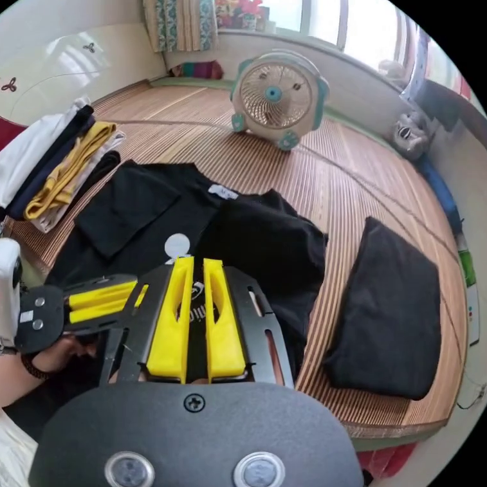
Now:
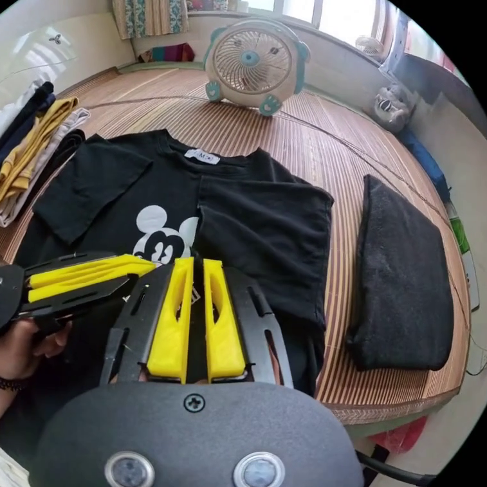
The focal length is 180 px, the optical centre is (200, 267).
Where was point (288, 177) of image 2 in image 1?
[295, 215]
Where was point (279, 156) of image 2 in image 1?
[291, 194]
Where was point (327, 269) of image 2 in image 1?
[317, 300]
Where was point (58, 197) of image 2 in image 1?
[97, 214]
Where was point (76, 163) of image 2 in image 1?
[114, 186]
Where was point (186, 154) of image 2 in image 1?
[209, 189]
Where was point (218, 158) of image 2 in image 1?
[236, 195]
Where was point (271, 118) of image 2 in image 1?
[289, 153]
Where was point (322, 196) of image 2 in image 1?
[322, 236]
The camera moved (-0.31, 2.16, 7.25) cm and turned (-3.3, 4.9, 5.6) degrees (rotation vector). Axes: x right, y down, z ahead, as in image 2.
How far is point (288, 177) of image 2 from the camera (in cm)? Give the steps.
Same point in image 1: (295, 215)
Lens distortion: too large to triangulate
Estimated depth ≈ 29.9 cm
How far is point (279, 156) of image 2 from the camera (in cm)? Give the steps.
Same point in image 1: (291, 194)
Lens distortion: too large to triangulate
Estimated depth ≈ 34.8 cm
